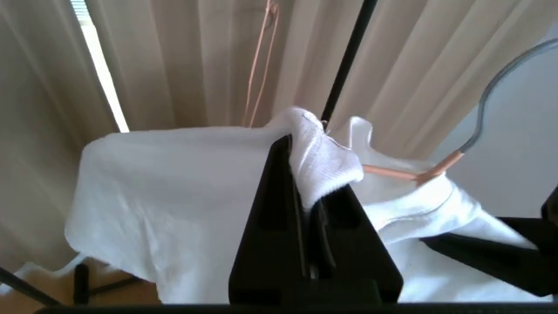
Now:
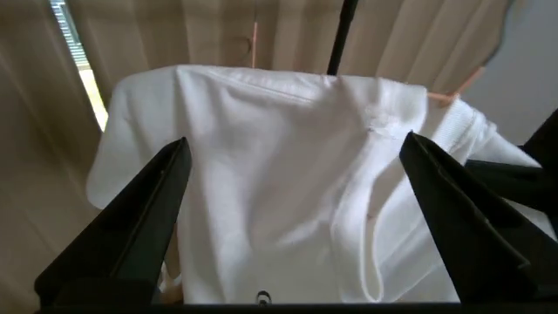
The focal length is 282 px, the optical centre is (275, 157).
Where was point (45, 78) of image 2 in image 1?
[47, 35]
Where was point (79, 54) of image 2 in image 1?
[82, 12]
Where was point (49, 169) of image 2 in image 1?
[53, 129]
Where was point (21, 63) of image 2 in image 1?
[20, 16]
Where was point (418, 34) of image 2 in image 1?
[453, 20]
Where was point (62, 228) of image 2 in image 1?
[65, 188]
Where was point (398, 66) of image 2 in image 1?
[426, 54]
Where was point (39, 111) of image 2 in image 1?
[42, 69]
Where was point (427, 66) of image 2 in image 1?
[457, 56]
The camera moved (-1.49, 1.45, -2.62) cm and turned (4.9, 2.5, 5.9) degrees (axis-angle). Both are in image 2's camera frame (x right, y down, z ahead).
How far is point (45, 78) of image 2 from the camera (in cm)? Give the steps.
Match in image 1: (47, 35)
Lens distortion: small
Without the rotation = (47, 35) rotated by (-4.9, -2.5, -5.9) degrees = (23, 83)
Shift in x = 23 - 45 = -22 px
Pixels from centre = 23 - 275 = -252 px
Depth = (focal length * move right - pixels from centre * move ahead) / shift = (282 * (-1.49) - (-252) * (-2.62)) / (-22) = (-420.18 - 660.24) / (-22) = -1080.42 / (-22) = 49.1 cm
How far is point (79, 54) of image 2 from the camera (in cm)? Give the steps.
Match in image 1: (82, 12)
Lens distortion: small
Without the rotation = (82, 12) rotated by (-4.9, -2.5, -5.9) degrees = (58, 58)
Shift in x = 58 - 79 = -21 px
Pixels from centre = 58 - 275 = -217 px
Depth = (focal length * move right - pixels from centre * move ahead) / shift = (282 * (-1.49) - (-217) * (-2.62)) / (-21) = (-420.18 - 568.54) / (-21) = -988.72 / (-21) = 47.1 cm
